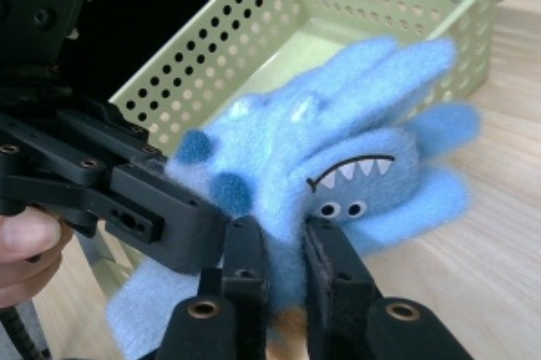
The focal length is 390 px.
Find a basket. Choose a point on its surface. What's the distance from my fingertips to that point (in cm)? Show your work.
Where the fingertips would meet: at (270, 247), depth ~ 11.2 cm
Basket: at (250, 42), depth ~ 37.5 cm
Forward = object depth - fingertip depth = 37.5 - 11.2 = 26.3 cm
Right of the fingertips ~ 0.2 cm
Down from the fingertips ~ -17.7 cm
Total distance = sqrt(forward**2 + right**2 + down**2) = sqrt(26.3**2 + 0.2**2 + (-17.7)**2) = 31.7 cm
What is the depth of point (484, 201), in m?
0.234
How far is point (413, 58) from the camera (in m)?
0.098
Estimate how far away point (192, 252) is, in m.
0.114
